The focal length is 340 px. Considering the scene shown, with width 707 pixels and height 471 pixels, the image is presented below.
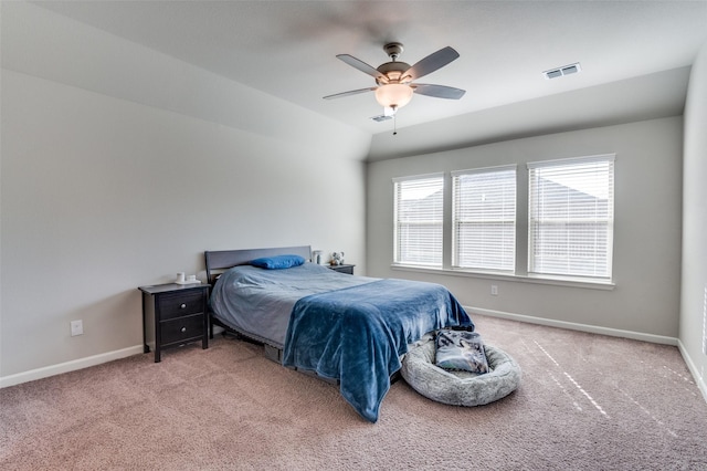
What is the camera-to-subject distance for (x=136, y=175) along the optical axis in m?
3.40

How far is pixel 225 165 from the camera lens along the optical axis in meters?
4.15

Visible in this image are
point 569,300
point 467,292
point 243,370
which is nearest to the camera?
point 243,370

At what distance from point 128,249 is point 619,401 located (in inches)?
173

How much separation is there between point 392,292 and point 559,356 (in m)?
1.82

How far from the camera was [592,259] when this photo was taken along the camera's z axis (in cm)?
415

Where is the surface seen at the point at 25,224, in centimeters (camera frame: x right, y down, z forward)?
(-268, -9, 277)

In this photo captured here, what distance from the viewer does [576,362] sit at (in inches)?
126

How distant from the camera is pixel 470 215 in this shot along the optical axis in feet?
16.8

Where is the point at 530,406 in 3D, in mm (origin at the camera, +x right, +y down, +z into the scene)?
(1261, 1214, 2406)

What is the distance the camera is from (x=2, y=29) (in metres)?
2.43

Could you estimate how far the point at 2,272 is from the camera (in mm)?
2670

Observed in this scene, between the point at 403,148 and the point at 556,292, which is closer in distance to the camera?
the point at 556,292

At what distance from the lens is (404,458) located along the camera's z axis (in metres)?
1.88

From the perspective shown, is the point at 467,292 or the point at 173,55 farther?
the point at 467,292

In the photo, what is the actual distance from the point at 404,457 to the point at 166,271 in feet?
9.85

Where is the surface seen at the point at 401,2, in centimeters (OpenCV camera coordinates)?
(32, -155, 225)

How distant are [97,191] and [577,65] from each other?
4605mm

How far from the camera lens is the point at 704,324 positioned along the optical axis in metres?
2.63

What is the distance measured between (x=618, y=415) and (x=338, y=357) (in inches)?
76.4

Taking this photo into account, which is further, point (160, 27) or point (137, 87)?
point (137, 87)

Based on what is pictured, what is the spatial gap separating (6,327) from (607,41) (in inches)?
210

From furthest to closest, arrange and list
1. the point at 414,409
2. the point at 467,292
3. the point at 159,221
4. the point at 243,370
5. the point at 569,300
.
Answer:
the point at 467,292
the point at 569,300
the point at 159,221
the point at 243,370
the point at 414,409
